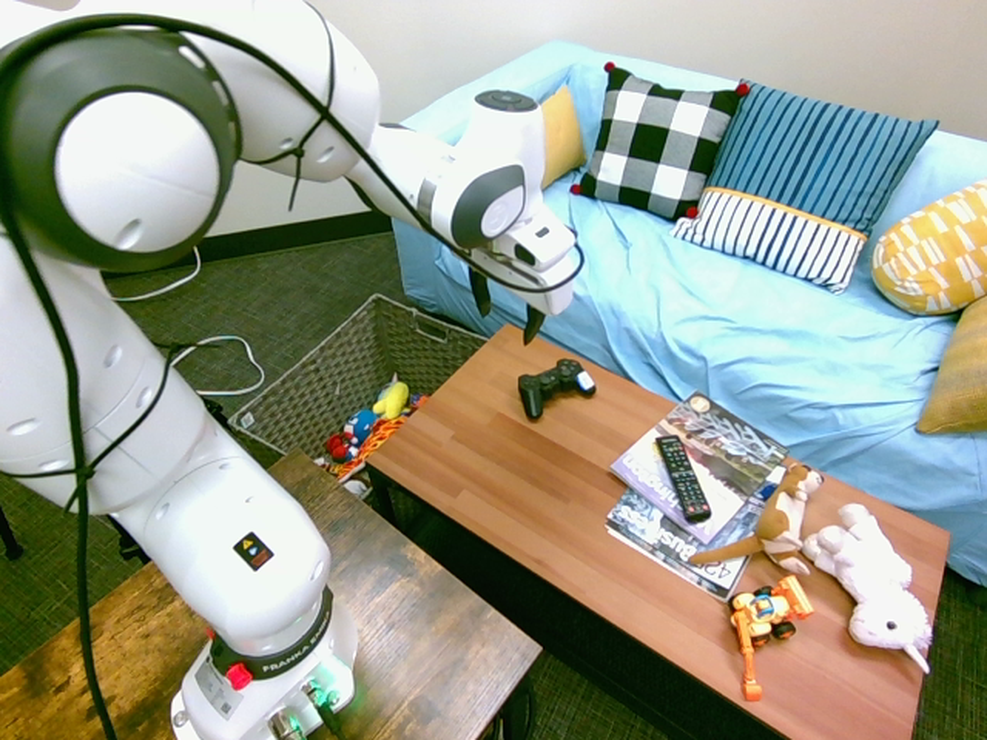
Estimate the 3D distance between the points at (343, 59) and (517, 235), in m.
0.34
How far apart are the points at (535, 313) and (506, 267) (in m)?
0.07
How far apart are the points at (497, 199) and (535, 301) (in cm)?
20.0
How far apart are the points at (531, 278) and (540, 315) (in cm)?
8.0
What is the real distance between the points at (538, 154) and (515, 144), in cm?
4.2
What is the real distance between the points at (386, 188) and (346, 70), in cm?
24.7
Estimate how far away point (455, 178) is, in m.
0.61
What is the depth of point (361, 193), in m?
0.67
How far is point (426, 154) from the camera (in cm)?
62.8
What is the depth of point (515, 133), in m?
0.62
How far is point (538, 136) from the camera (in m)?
0.65
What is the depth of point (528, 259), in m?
0.72
